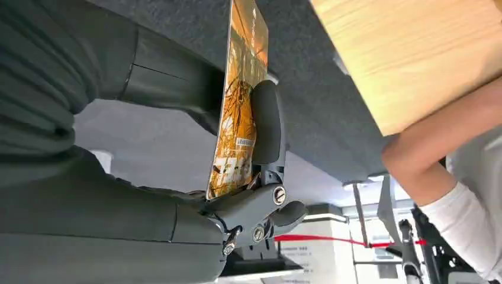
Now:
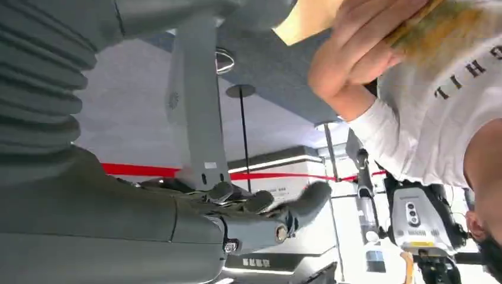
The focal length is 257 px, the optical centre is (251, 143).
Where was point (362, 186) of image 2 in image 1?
[407, 261]
